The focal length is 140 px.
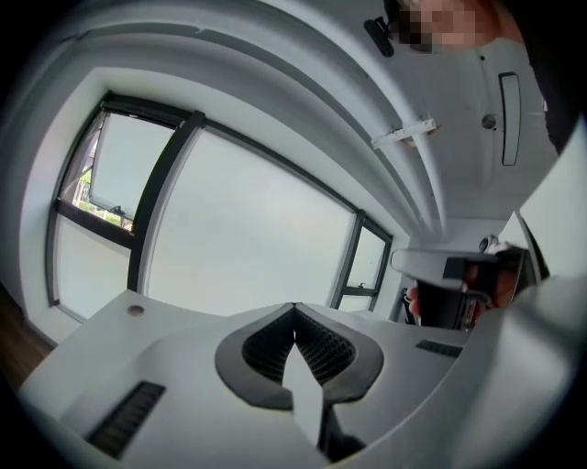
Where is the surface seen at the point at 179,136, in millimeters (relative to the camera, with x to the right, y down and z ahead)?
(-676, -579, 573)

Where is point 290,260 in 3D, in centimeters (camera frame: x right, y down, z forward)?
(-3.0, 20.6, 108.6)

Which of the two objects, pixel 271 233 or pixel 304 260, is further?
pixel 304 260

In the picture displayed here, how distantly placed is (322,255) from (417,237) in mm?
1776

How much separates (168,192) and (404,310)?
3017 mm

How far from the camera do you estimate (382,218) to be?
1.34m

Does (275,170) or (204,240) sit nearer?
(204,240)

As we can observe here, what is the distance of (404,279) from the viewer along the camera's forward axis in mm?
1549

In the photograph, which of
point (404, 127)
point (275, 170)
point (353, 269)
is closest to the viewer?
point (404, 127)

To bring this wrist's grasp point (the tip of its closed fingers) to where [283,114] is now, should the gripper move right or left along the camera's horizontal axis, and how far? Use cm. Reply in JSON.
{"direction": "left", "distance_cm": 6.3}

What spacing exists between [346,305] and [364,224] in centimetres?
92.6

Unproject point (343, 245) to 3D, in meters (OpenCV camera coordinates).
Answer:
(0.505, 0.105, 1.369)

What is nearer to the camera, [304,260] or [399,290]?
[304,260]

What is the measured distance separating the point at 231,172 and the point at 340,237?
110.9 centimetres

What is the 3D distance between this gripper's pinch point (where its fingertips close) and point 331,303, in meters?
1.44

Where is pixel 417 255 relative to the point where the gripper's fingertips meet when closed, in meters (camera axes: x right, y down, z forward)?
(0.117, -0.033, 0.002)

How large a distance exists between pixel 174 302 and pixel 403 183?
2001 millimetres

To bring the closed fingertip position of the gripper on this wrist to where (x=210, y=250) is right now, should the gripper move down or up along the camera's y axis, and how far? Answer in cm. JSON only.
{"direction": "down", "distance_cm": 4.7}

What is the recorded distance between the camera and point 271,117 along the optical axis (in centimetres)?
58.7

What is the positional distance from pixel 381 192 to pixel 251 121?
3.715 ft

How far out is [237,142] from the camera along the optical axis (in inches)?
31.20

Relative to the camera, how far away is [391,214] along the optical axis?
1.20m

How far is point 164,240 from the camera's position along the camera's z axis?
65.8 cm

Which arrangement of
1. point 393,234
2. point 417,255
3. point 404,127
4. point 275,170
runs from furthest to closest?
1. point 393,234
2. point 275,170
3. point 404,127
4. point 417,255

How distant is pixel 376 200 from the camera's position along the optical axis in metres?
1.05

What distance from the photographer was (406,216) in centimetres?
143.8

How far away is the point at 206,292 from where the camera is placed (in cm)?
79.7
